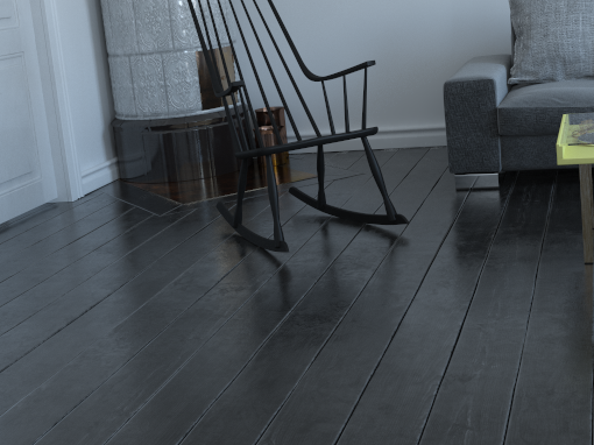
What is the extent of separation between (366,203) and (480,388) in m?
2.07

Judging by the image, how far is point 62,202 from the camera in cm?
514

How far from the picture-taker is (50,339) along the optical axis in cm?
306

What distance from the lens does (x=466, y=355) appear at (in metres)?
2.62

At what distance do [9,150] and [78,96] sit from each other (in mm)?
648

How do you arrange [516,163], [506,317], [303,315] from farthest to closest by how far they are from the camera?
[516,163] > [303,315] > [506,317]

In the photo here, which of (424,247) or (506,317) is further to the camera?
(424,247)

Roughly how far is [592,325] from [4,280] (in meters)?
2.13

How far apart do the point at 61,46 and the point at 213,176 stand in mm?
1036

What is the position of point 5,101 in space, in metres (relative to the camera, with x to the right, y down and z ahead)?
(-1.35, -0.56, 4.69)

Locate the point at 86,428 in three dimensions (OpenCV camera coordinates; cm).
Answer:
(-49, 48, 241)

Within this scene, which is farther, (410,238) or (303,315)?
(410,238)

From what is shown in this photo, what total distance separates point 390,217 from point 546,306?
3.51ft

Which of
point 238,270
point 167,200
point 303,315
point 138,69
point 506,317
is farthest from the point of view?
point 138,69

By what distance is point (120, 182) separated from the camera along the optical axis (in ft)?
18.1

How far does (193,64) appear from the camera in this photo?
5258 millimetres

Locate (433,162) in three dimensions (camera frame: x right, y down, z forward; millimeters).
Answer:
(687, -304, 5173)

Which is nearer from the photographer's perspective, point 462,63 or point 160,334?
point 160,334

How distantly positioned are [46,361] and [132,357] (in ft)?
0.82

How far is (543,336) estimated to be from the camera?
2.70 m

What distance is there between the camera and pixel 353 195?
15.1 feet

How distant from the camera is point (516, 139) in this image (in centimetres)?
435

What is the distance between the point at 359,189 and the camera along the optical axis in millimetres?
4719
